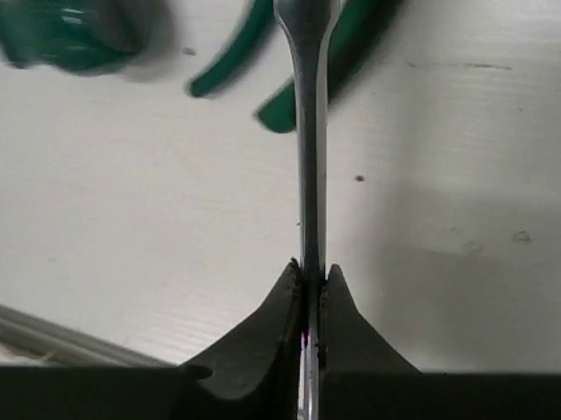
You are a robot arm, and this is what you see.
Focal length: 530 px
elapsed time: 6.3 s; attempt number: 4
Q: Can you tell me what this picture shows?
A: A dark gripper is at a long, thin metal object above a pale, marked surface, with some green items near the top.
Q: Order the point at <259, 0> and the spot @ <311, 91> by distance to the camera: which is closest?
A: the spot @ <311, 91>
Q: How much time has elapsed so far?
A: 6.3 s
Q: What's the distance to the point at <433, 118> from the camera position?
A: 14.7 centimeters
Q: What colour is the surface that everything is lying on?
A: Whitish grey
Q: How far into the scene is the point at <22, 12>, counting from the camera?
A: 17.2 centimeters
Q: Where along the depth axis is the point at <243, 2>, counting from the camera?
A: 16.2 centimeters
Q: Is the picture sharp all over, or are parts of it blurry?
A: Parts of it are blurry, especially toward the left side.
